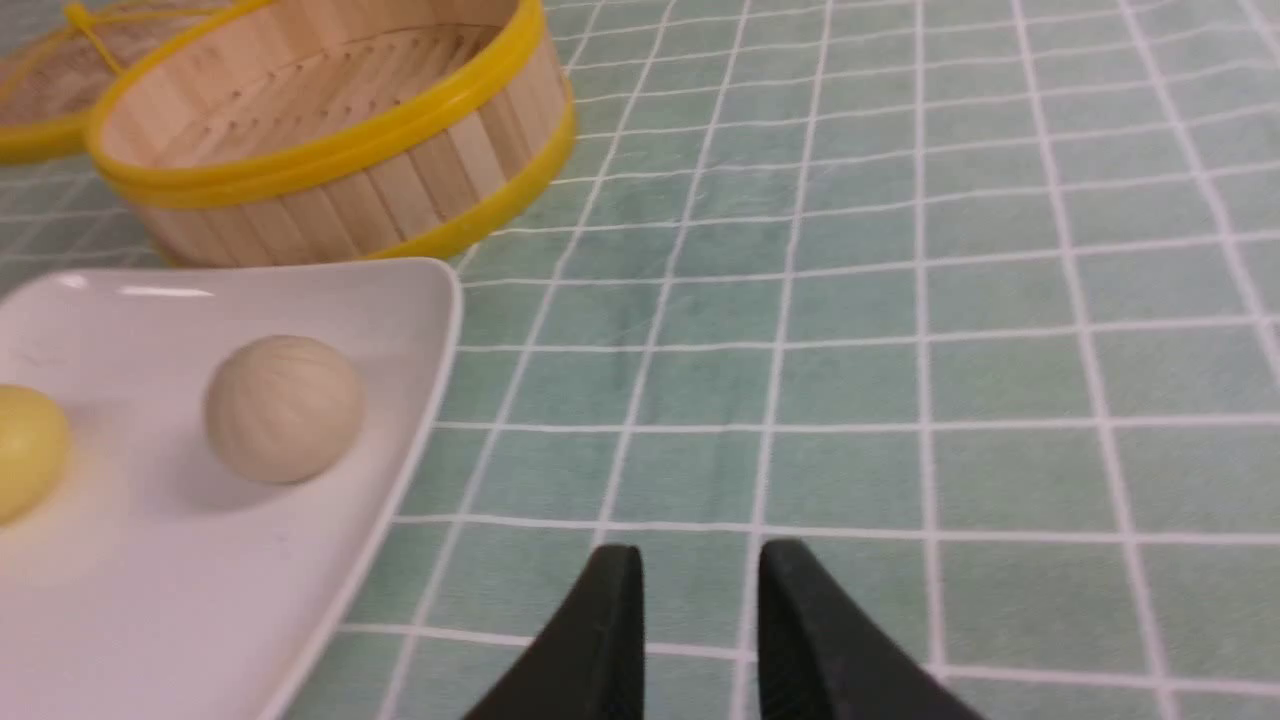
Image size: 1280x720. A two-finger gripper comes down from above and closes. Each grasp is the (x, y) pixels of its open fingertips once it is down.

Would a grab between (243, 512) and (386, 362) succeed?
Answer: Yes

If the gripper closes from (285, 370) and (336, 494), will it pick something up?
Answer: Yes

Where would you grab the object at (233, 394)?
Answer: [[219, 495], [364, 365]]

